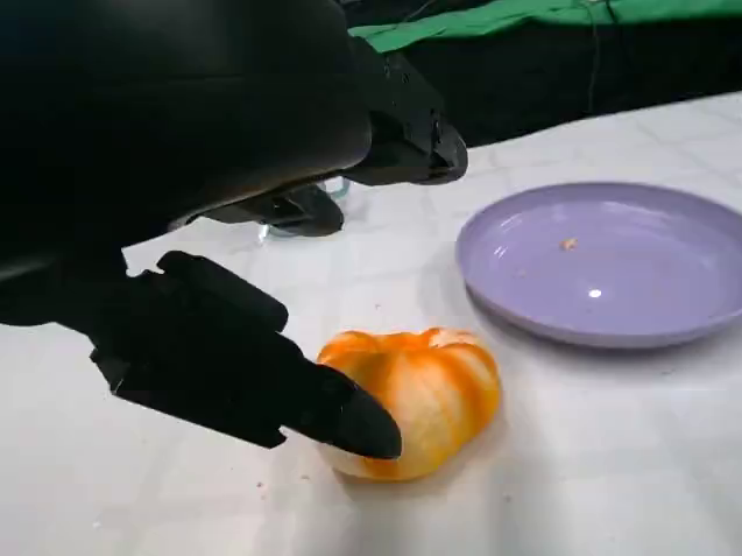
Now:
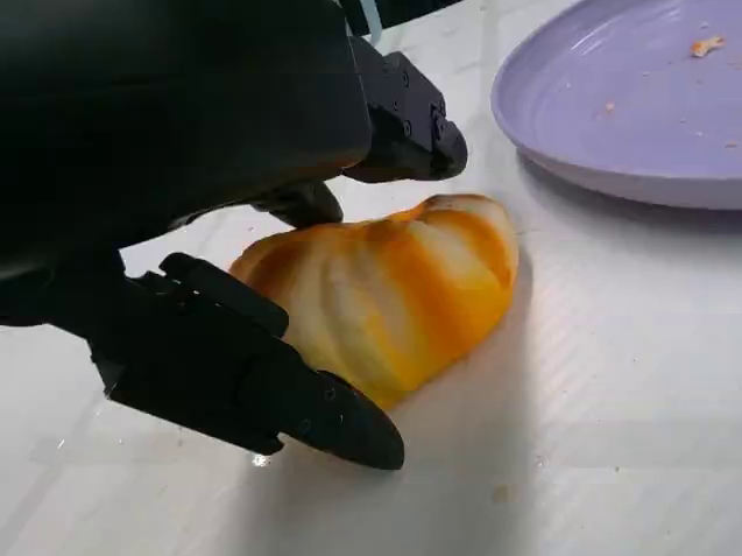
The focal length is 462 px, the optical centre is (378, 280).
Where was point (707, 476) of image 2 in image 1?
[594, 479]
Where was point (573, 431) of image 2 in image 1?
[530, 462]
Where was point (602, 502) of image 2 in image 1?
[550, 495]
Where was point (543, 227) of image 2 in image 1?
[494, 345]
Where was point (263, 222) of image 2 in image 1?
hidden
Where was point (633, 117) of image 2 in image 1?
[536, 281]
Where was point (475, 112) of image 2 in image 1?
[432, 256]
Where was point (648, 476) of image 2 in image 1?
[569, 481]
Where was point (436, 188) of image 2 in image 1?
[416, 309]
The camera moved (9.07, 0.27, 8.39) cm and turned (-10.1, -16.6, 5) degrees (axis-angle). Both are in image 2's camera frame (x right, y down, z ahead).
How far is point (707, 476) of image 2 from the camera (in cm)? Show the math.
In image 1: (594, 479)
Lens distortion: small
Corrected for the turn = (594, 479) rotated by (10.1, 16.6, -5) degrees = (784, 390)
Disparity in y = 390 - 476 = -86 px
Pixels from centre = 390 - 280 = 110 px
Depth = (focal length * move down - pixels from centre * move ahead) / disparity = (462 * 0.27 - 110 * 8.39) / (-86) = (124.74 - 922.9) / (-86) = -798.16 / (-86) = 9.3 cm
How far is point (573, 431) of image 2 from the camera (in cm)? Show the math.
In image 1: (530, 462)
Lens distortion: small
Corrected for the turn = (530, 462) rotated by (10.1, 16.6, -5) degrees = (700, 372)
Disparity in x = 700 - 573 = 127 px
Pixels from centre = 700 - 378 = 322 px
Depth = (focal length * move right - pixels from centre * move ahead) / disparity = (462 * 9.07 - 322 * 8.39) / 127 = (4190.34 - 2701.58) / 127 = 1488.76 / 127 = 11.7 cm
